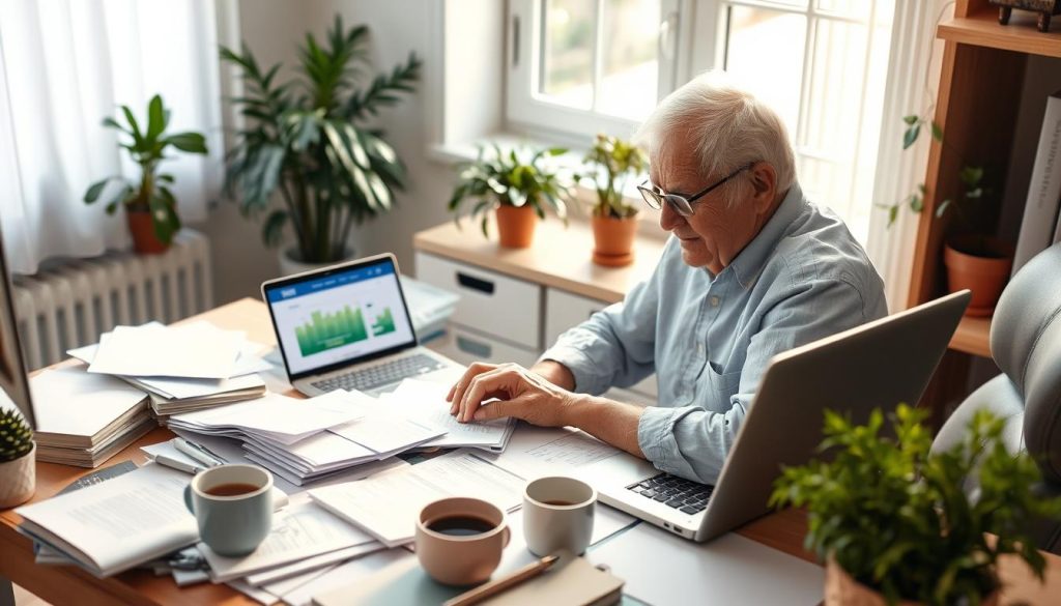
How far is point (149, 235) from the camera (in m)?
3.27
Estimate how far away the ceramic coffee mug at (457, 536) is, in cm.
140.6
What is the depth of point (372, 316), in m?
2.06
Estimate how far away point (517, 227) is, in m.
2.94
